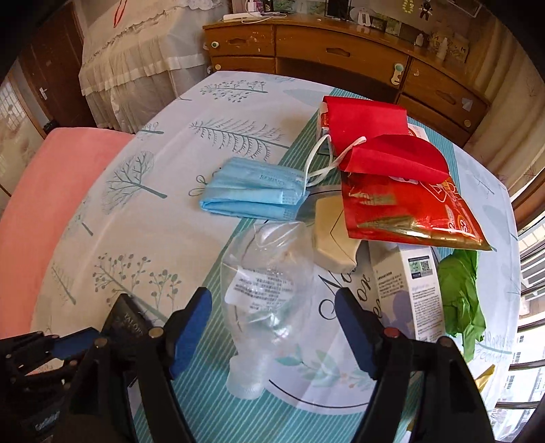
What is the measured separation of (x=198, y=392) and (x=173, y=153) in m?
0.25

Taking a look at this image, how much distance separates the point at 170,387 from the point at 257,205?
144 mm

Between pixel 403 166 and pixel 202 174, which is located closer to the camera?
pixel 403 166

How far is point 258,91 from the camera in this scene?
0.901 ft

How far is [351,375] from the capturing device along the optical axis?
4.93 inches

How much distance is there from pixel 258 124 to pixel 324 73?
0.64m

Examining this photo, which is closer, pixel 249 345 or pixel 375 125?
pixel 249 345

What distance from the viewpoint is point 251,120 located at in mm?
240

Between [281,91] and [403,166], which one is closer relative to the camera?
[403,166]

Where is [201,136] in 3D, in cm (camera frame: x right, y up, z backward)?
(-9.1, 12.5, -23.2)

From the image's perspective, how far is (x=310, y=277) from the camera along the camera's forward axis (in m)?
0.16

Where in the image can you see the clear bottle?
(266,290)

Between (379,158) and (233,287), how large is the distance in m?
0.13

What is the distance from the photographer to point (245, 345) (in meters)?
0.12

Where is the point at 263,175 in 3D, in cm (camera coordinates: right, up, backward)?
(-0.9, 5.1, -17.6)

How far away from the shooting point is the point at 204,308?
0.337ft

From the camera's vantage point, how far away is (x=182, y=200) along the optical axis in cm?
19.2

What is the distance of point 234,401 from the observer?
0.12 meters
